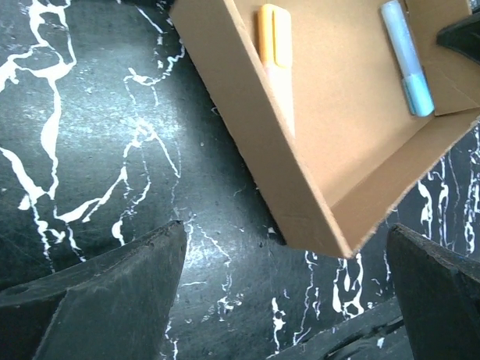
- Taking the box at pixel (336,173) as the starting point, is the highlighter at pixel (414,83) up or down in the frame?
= up
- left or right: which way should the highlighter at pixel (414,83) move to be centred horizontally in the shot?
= left
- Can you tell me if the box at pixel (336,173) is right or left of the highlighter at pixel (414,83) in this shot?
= left
